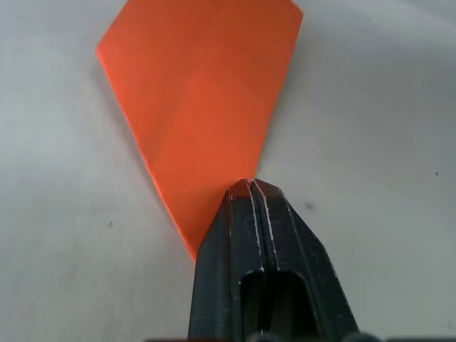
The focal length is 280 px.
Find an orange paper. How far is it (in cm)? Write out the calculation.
Position in the image: (195, 68)
Opposite edges: (113, 88), (264, 136)
Size in pixels = √((264 − 113)² + (136 − 88)²) = 158 px
Actual size ≈ 6.4 cm
Distance from the camera = focal length × actual size ÷ size in pixels = 280 × 6.4 ÷ 158 = 11.3 cm
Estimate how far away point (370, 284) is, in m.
0.10
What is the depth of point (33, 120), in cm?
11.1
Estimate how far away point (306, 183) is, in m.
0.12
